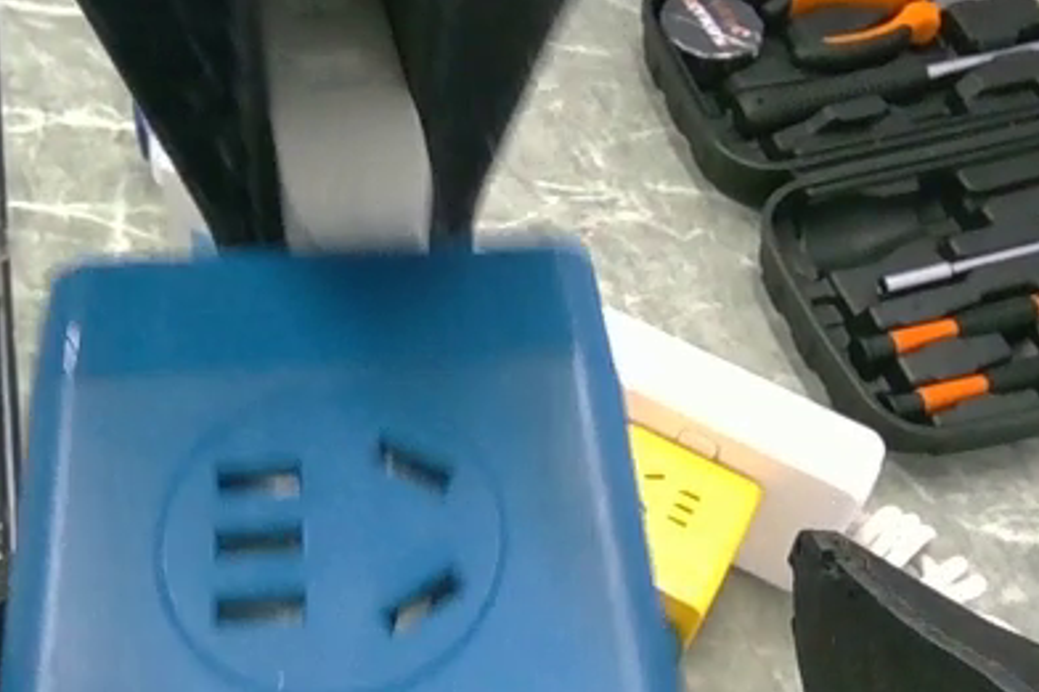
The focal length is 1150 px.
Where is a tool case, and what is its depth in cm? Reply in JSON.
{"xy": [931, 171], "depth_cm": 55.2}
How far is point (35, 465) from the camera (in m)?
0.106
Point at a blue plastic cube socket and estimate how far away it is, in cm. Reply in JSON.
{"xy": [337, 680], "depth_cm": 9.7}
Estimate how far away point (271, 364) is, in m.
0.113
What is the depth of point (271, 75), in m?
0.126
